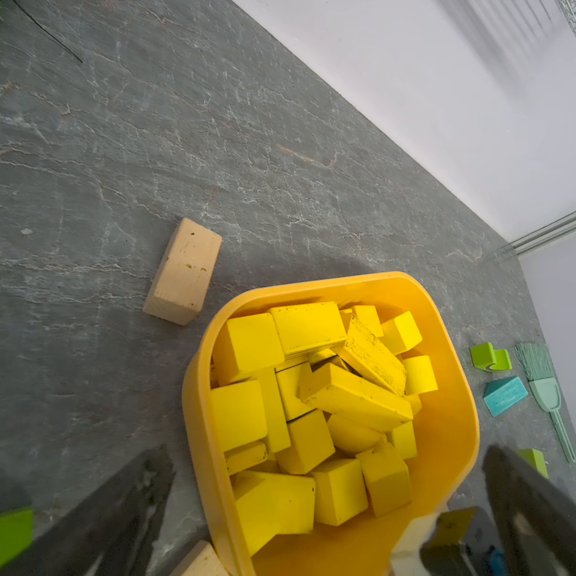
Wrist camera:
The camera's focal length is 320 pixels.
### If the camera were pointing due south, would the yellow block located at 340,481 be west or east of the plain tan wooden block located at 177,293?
west

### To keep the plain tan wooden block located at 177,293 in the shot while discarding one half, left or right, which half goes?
right

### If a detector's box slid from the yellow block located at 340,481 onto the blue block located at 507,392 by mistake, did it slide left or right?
right

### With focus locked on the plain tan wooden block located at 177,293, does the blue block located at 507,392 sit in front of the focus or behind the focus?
behind the focus

